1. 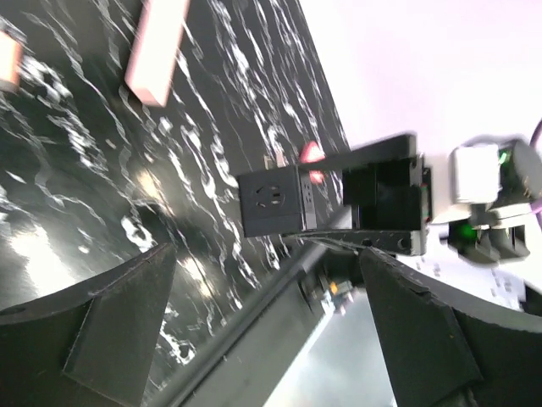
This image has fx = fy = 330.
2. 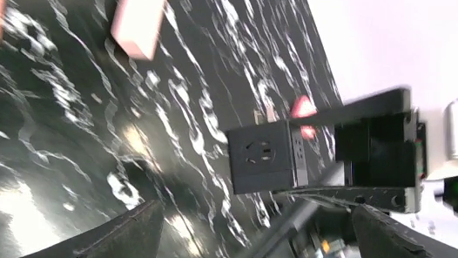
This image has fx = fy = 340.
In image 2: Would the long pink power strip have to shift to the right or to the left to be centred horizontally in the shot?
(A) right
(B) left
A
